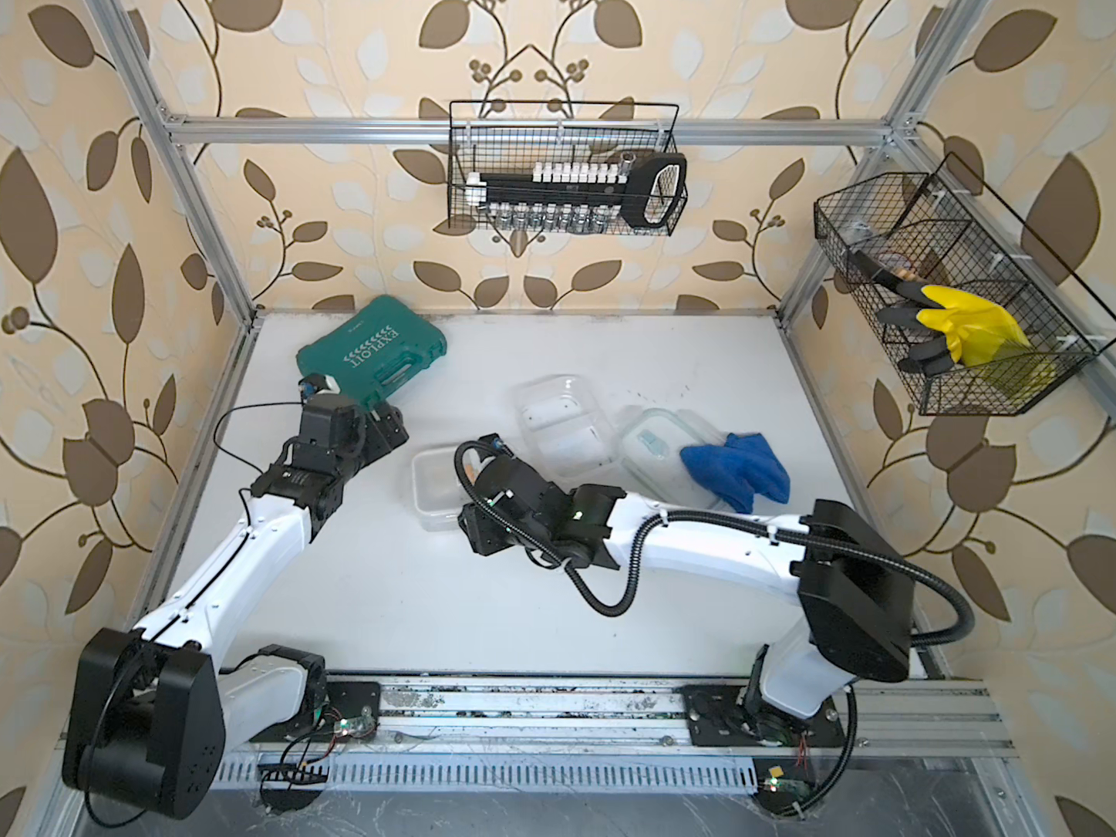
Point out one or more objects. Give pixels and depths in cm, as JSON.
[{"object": "back black wire basket", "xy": [573, 168], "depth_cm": 82.7}, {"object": "black socket set holder", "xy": [558, 194], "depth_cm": 86.4}]
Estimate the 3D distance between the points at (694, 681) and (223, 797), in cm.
62.2
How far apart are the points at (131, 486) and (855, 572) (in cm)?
94.7
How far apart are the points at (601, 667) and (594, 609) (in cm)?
30.2
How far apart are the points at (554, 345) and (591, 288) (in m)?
0.150
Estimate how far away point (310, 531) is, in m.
0.588
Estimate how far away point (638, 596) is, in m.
0.530
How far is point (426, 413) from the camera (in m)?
1.123
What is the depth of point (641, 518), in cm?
55.8
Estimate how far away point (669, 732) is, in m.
0.738
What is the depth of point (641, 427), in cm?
104.0
